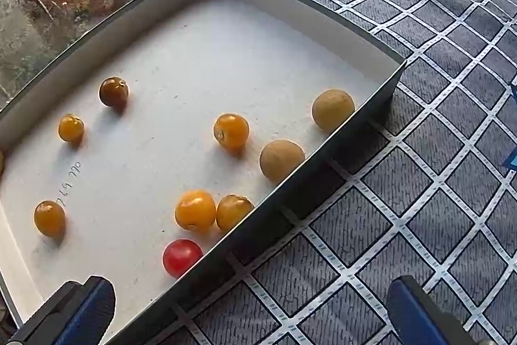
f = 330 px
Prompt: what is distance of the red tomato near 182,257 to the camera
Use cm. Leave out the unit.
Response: 16.5

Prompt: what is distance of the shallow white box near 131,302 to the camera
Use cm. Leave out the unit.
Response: 17.5

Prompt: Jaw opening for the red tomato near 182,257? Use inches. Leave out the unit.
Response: 0.9

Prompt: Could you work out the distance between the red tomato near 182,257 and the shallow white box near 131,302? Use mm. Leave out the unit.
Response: 48

